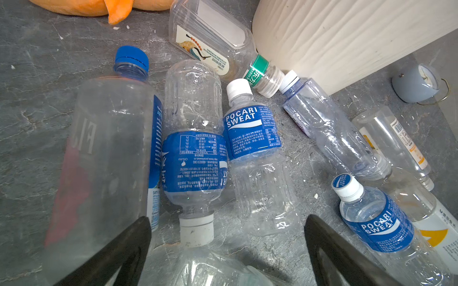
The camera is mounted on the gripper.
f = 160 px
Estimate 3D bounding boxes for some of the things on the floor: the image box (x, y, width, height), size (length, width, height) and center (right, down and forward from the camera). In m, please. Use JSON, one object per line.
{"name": "clear plastic bottle", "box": [161, 60, 66, 186], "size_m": [0.154, 0.056, 0.064], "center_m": [-0.039, 0.006, 0.168]}

